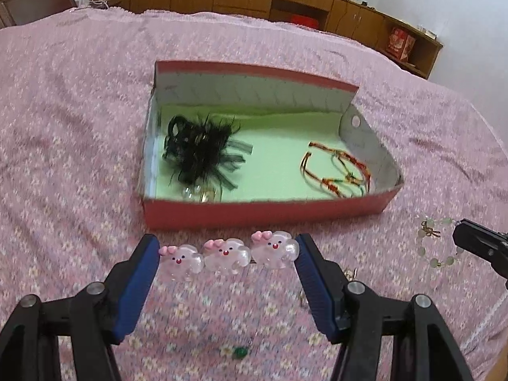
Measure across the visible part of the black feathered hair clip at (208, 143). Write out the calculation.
Real size ≈ 6.5 cm
Edge pixels: (204, 182), (211, 120)
Size in pixels = √((211 - 204)² + (182 - 120)²) = 62 px
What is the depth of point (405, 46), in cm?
151.2
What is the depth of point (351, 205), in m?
0.218
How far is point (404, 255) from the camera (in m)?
0.212
